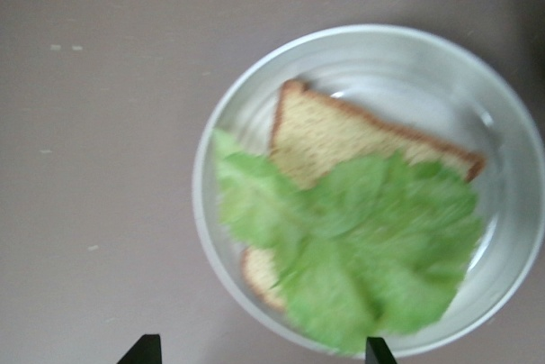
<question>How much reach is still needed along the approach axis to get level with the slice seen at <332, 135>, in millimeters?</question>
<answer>46 millimetres</answer>
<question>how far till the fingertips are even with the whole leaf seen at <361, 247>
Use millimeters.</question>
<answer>43 millimetres</answer>
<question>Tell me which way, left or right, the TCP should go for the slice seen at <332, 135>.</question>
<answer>right</answer>
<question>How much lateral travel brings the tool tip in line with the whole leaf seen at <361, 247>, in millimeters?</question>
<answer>right 53 millimetres</answer>
